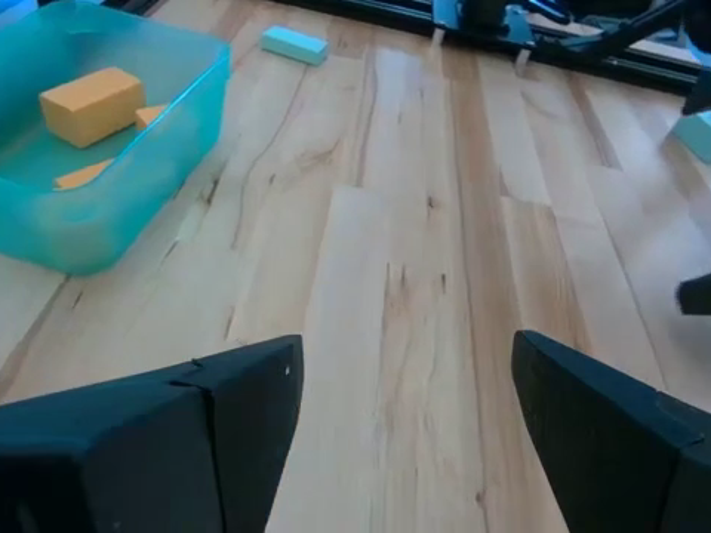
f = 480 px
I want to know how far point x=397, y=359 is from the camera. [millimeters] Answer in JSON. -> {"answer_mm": 264}
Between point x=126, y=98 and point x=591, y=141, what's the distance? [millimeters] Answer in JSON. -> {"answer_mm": 423}
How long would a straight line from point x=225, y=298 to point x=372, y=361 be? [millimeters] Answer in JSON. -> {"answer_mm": 90}
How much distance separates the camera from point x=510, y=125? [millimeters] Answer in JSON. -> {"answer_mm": 470}
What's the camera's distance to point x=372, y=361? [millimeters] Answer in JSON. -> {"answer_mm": 260}
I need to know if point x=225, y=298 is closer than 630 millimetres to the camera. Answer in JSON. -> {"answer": true}
